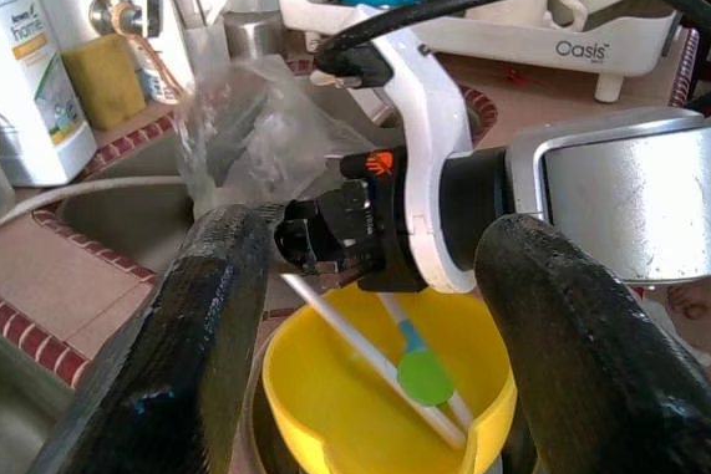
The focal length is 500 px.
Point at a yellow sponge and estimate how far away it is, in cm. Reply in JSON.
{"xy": [100, 65], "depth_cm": 54.8}
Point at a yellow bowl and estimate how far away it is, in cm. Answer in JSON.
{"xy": [349, 429], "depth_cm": 23.0}
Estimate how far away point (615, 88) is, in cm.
52.2
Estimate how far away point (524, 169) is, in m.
0.17
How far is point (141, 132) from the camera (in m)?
0.57
